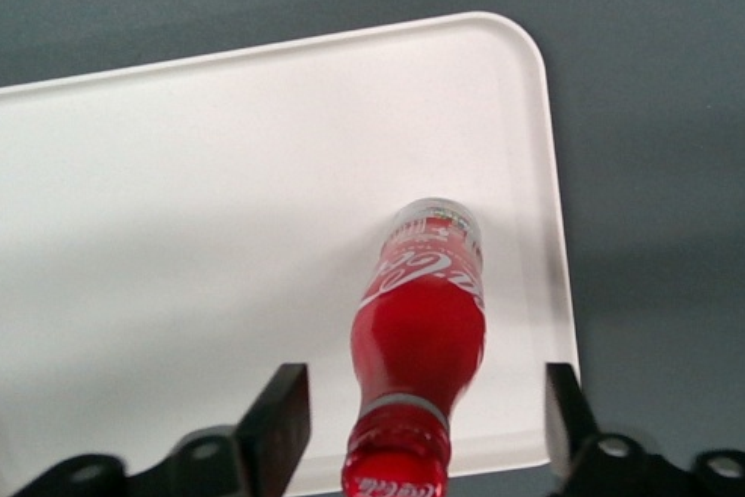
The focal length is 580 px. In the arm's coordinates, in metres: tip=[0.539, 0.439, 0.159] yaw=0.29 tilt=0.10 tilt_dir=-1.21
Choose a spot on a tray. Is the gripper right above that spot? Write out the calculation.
Tray: pixel (163, 216)
Spot straight below the gripper: (427, 310)
Offset right in the picture ~ -0.152 m
Offset up in the picture ~ 0.002 m
Picture right, in the arm's axes = (cos(yaw), sin(yaw)) = (cos(0.29), sin(0.29)) = (0.958, 0.286)
Picture up, in the arm's axes = (-sin(yaw), cos(yaw)) = (-0.286, 0.958)
Move = offset right * picture right + offset up * picture up = -0.152 * (0.958, 0.286) + 0.002 * (-0.286, 0.958) = (-0.146, -0.042) m
Target = tip + move = (0.539, 0.439) + (-0.146, -0.042) = (0.393, 0.397) m
Distance to move = sqrt((-0.146)**2 + (-0.042)**2) = 0.152 m
Lined up (within 0.02 m)? 0.152 >= 0.02, so no
